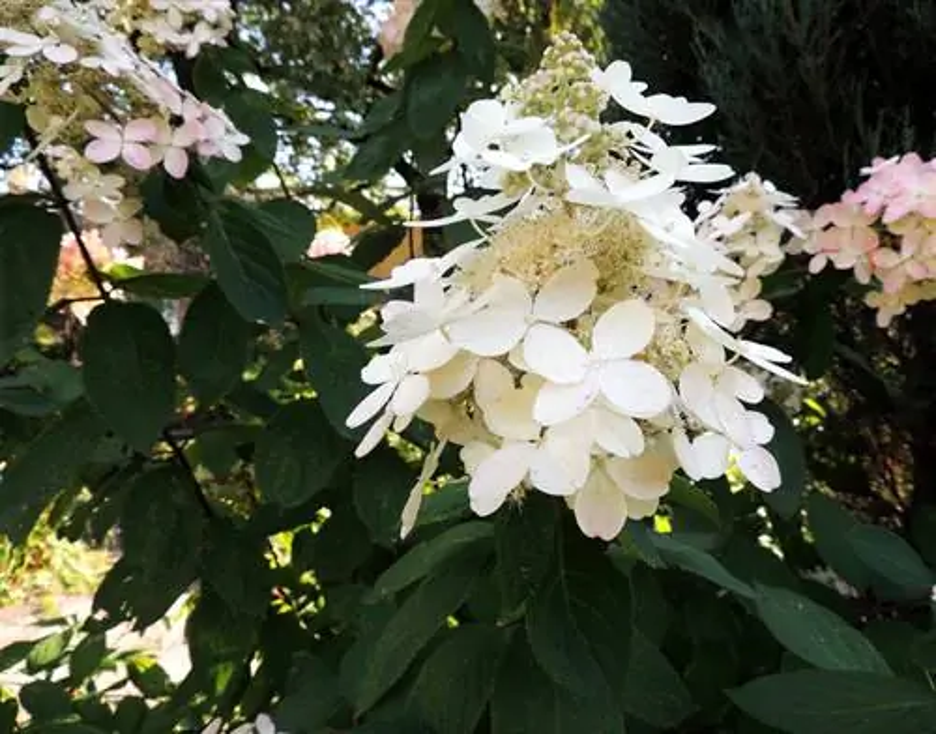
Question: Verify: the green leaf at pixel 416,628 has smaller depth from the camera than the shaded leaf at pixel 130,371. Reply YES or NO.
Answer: YES

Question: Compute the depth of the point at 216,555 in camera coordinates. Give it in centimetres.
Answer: approximately 87.7 centimetres

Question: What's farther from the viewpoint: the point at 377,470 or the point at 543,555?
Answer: the point at 377,470

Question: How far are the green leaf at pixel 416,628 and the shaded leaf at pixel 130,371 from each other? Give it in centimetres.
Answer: approximately 21.2 centimetres

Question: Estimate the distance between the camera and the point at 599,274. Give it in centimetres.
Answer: approximately 50.9 centimetres

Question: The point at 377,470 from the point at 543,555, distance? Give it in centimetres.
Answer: approximately 31.9 centimetres

